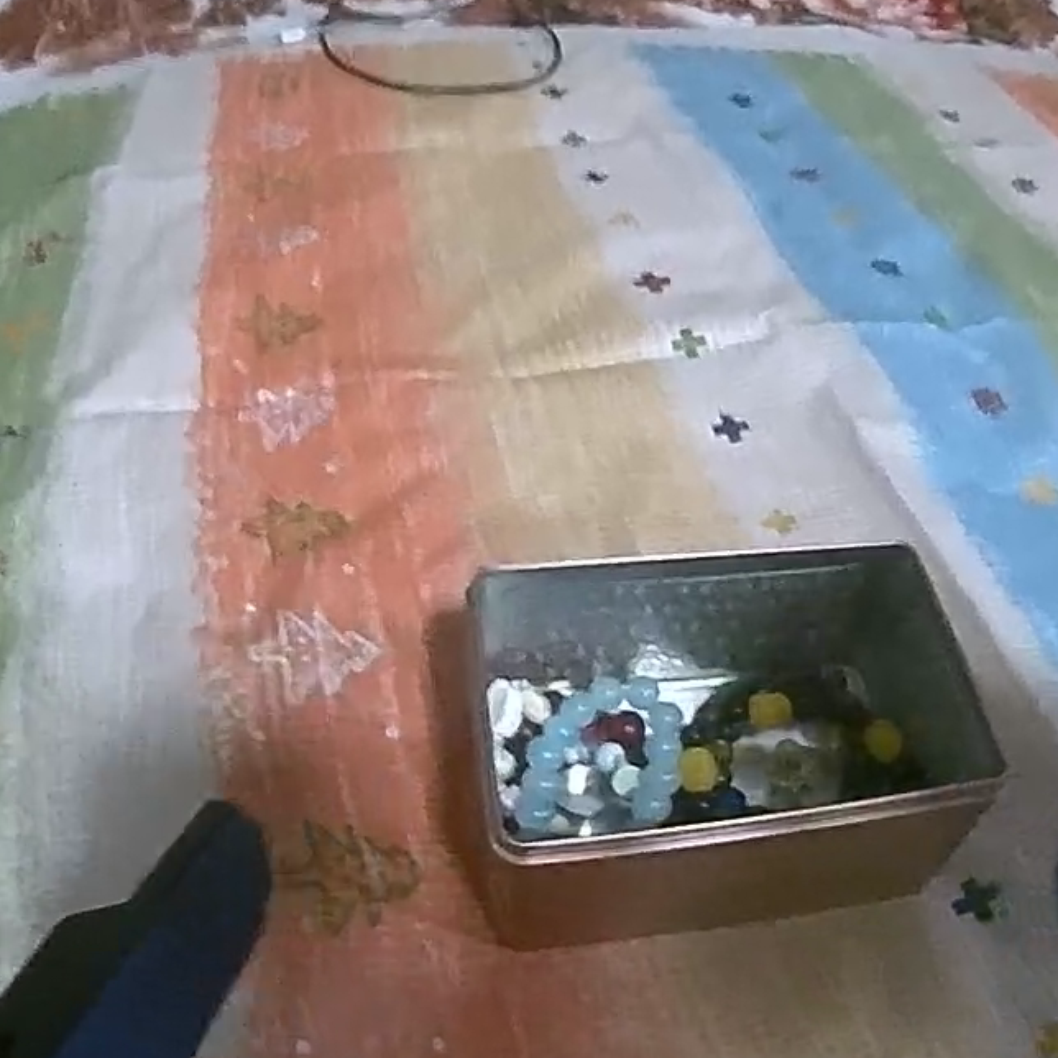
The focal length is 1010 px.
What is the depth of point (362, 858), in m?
0.279
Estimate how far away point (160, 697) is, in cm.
30.5
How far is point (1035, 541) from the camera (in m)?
0.420
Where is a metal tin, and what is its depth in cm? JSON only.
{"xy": [740, 613], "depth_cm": 32.3}
